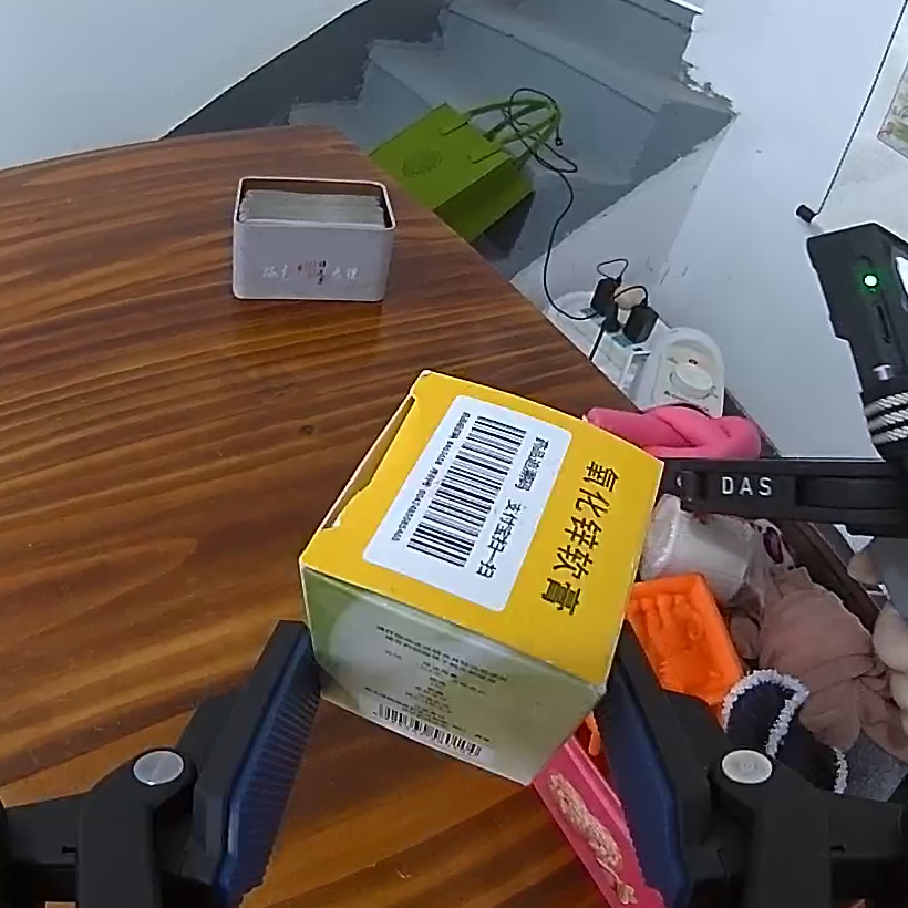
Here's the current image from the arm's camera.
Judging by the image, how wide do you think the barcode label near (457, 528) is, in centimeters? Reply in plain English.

That'd be about 2.0 centimeters.

